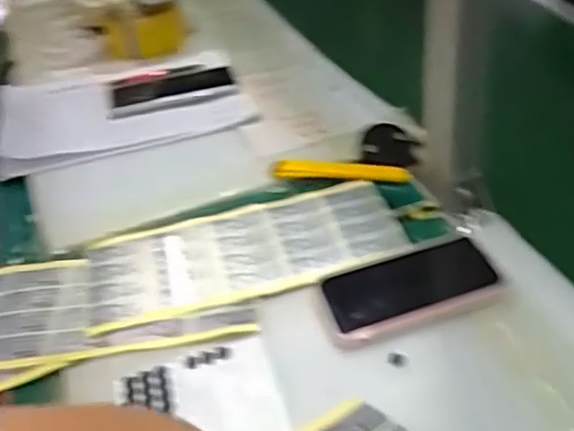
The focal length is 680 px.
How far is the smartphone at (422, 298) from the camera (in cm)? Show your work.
Edge pixels: (328, 318), (492, 264)
Physical span parallel to the image plane ≈ 14.0 cm
Span in the image = √((492 - 328)² + (318 - 264)²) = 173 px
Depth = focal length · physical span / span in the image = 680 · 14.0 / 173 = 55.0 cm
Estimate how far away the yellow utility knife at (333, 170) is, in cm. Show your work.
Edge pixels: (271, 169), (410, 172)
Physical span parallel to the image plane ≈ 14.3 cm
Span in the image = √((410 - 271)² + (172 - 169)²) = 139 px
Depth = focal length · physical span / span in the image = 680 · 14.3 / 139 = 70.0 cm
